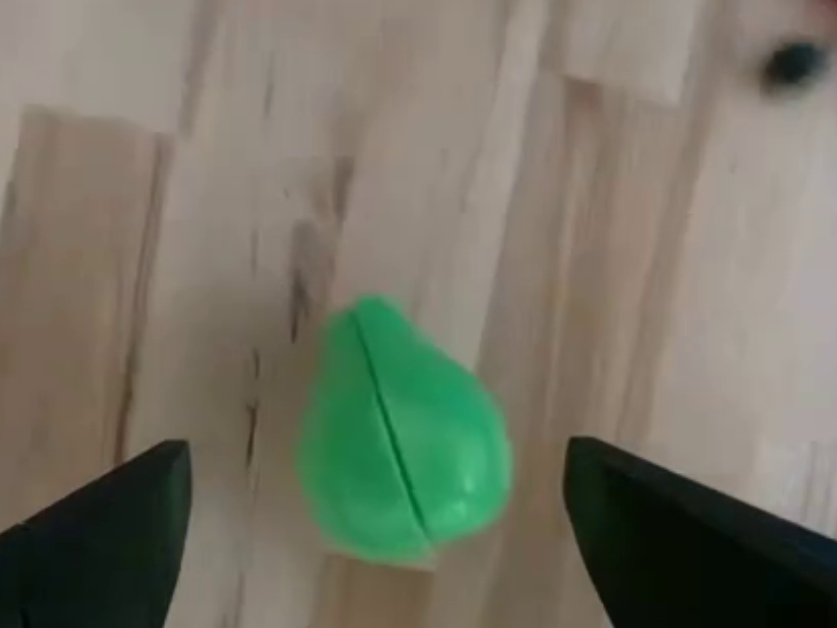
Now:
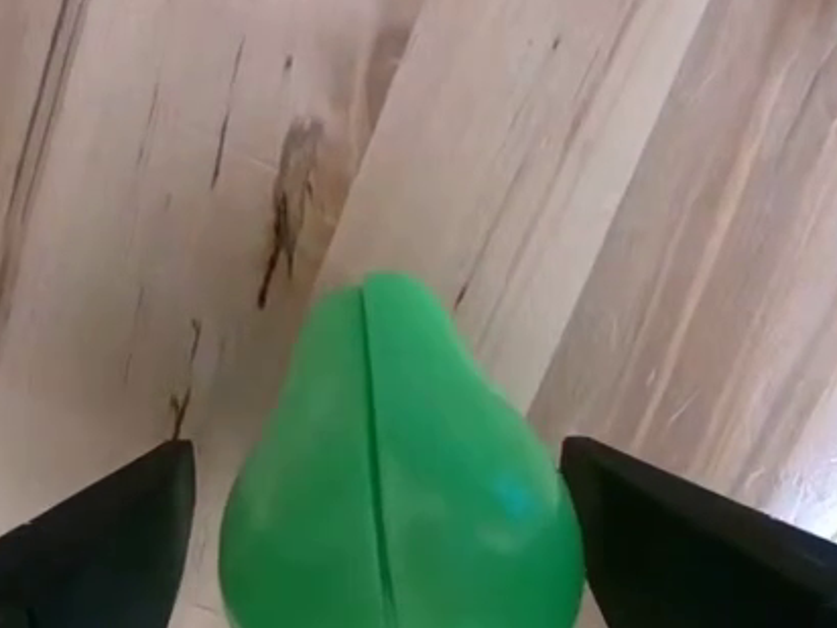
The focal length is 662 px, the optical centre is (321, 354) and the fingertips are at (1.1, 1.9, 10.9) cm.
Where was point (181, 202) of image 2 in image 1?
[235, 281]
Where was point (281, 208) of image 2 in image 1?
[296, 275]
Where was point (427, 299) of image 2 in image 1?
[394, 311]
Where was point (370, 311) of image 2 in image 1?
[361, 321]
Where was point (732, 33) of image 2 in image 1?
[544, 129]
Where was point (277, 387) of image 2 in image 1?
[312, 388]
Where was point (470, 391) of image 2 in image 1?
[433, 355]
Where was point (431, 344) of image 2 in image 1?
[399, 329]
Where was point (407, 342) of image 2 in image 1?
[385, 331]
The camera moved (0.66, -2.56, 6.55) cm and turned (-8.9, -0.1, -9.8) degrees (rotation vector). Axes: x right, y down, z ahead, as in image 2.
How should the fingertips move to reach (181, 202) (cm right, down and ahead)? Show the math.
Same point in image 1: (235, 281)
Lens distortion: small
Without the rotation = (235, 281) rotated by (8.9, 0.1, 9.8) degrees = (257, 161)
Shift in x = 257 - 181 = 76 px
Pixels from centre = 257 - 321 = -64 px
Depth = (focal length · move right - pixels from centre · move ahead) / shift = (662 · 0.66 - (-64) · 6.55) / 76 = (436.92 - (-419.2)) / 76 = 856.12 / 76 = 11.3 cm
Right of the camera = (x - centre x) · depth / focal length = (181 - 321) · 11.3 / 662 = -2.4 cm
Down from the camera = (y - centre y) · depth / focal length = (202 - 354) · 11.3 / 662 = -2.6 cm
From the fingertips = (right, down, depth) - fingertips = (-2.4, -2.6, 11.3) - (1.1, 1.9, 10.9) = (-3.5, -4.5, 0.4) cm
Between the fingers? no
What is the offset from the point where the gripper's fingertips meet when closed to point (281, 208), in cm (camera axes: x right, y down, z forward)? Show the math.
Same point in image 1: (296, 275)
Lens distortion: small
Without the rotation = (296, 275) rotated by (8.9, 0.1, 9.8) degrees = (320, 165)
Shift in y = 165 - 208 = -43 px
Pixels from centre = 165 - 354 = -189 px
Depth = (focal length · move down - pixels from centre · move ahead) / shift = (662 · (-2.56) - (-189) · 6.55) / (-43) = (-1694.72 - (-1237.95)) / (-43) = -456.77 / (-43) = 10.6 cm
Right of the camera = (x - centre x) · depth / focal length = (281 - 321) · 10.6 / 662 = -0.6 cm
Down from the camera = (y - centre y) · depth / focal length = (208 - 354) · 10.6 / 662 = -2.3 cm
From the fingertips = (right, down, depth) - fingertips = (-0.6, -2.3, 10.6) - (1.1, 1.9, 10.9) = (-1.7, -4.2, -0.3) cm
Between the fingers? no
